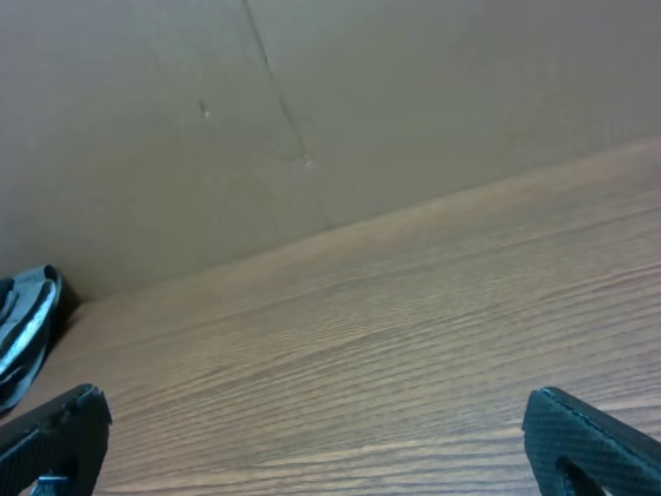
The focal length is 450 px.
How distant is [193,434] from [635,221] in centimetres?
44.3

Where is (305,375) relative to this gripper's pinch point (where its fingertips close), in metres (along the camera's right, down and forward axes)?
(-0.019, 0.078, 0.300)

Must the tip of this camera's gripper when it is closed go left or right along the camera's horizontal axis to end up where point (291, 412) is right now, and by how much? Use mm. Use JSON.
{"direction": "left", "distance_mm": 29}

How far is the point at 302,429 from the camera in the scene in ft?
1.12

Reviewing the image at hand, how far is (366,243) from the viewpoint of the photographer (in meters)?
0.57

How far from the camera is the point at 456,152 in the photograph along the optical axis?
58.9 cm

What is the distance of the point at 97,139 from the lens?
0.60 m

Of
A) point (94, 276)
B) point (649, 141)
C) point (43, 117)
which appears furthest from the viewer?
point (94, 276)

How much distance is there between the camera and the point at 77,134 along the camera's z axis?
23.60 inches

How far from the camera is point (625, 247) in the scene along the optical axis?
39.6 centimetres

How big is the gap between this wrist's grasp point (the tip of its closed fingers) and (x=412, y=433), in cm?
23.7

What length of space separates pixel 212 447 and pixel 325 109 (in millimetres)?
410

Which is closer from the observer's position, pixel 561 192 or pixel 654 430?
pixel 654 430

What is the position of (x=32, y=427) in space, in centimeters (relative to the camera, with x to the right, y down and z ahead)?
(-4.8, 2.9, 7.0)

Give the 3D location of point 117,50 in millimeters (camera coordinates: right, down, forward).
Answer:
(-267, -248, 546)

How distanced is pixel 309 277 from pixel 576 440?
477 mm

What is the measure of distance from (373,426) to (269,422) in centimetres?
9.1

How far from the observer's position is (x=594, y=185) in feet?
1.66

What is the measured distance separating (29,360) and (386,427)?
1.710 ft

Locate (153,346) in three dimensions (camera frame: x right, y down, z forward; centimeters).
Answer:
(-21.5, 12.0, 53.6)

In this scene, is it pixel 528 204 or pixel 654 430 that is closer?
pixel 654 430

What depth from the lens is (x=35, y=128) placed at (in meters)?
0.60

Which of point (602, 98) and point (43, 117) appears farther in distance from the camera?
point (43, 117)

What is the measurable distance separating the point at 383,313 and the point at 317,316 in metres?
0.07

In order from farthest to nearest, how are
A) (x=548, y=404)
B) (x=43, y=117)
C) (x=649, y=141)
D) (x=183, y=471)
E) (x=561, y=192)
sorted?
1. (x=43, y=117)
2. (x=649, y=141)
3. (x=561, y=192)
4. (x=183, y=471)
5. (x=548, y=404)

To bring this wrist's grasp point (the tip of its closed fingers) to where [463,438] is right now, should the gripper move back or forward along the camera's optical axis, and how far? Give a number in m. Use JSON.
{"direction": "forward", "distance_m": 0.193}

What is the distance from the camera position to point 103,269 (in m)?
0.70
